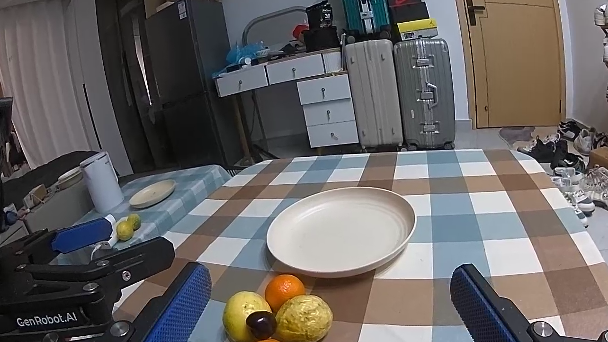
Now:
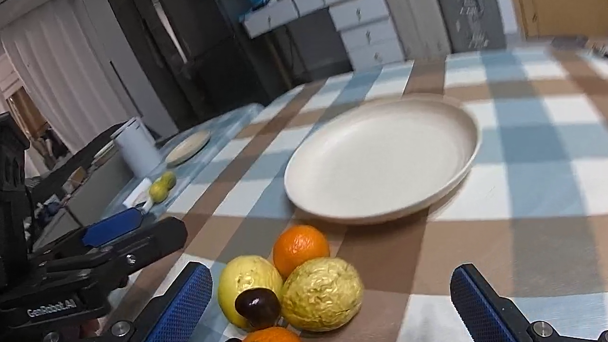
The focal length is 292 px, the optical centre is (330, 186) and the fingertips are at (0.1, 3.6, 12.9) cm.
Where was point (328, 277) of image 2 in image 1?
[312, 305]
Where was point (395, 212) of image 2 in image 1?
[352, 271]
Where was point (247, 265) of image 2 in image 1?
[250, 297]
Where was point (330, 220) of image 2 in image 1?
[304, 273]
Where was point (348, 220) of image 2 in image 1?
[318, 274]
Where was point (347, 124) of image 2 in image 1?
[316, 203]
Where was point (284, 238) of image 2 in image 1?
[276, 281]
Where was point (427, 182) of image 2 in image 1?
[376, 251]
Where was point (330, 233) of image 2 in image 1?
[302, 283]
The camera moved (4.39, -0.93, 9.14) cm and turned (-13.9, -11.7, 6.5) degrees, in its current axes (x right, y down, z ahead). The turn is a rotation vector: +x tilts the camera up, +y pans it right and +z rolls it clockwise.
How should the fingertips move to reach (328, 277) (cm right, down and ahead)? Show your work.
Match in image 1: (312, 305)
Lens distortion: small
Corrected for the turn = (312, 305) rotated by (13.9, 11.7, -6.5) degrees = (380, 227)
Parallax in x = 380 - 328 = 52 px
Pixels from centre = 380 - 330 = 50 px
Depth = (focal length · move right - pixels from centre · move ahead) / parallax = (292 · 4.39 - 50 · 9.14) / 52 = (1281.88 - 457) / 52 = 824.88 / 52 = 15.9 cm
Right of the camera ≈ -0.1 cm
Down from the camera ≈ 5.1 cm
Offset = (right, down, depth) - fingertips = (-0.1, 5.1, 15.9) - (0.1, 3.6, 12.9) = (-0.2, 1.5, 3.0) cm
Between the fingers? no
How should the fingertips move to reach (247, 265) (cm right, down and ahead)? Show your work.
Match in image 1: (250, 297)
Lens distortion: small
Corrected for the turn = (250, 297) rotated by (13.9, 11.7, -6.5) degrees = (322, 224)
Parallax in x = 322 - 247 = 75 px
Pixels from centre = 322 - 330 = -8 px
Depth = (focal length · move right - pixels from centre · move ahead) / parallax = (292 · 4.39 - (-8) · 9.14) / 75 = (1281.88 - (-73.12)) / 75 = 1355 / 75 = 18.1 cm
Right of the camera ≈ -5.4 cm
Down from the camera ≈ 5.1 cm
Offset = (right, down, depth) - fingertips = (-5.4, 5.1, 18.1) - (0.1, 3.6, 12.9) = (-5.5, 1.5, 5.2) cm
Between the fingers? no
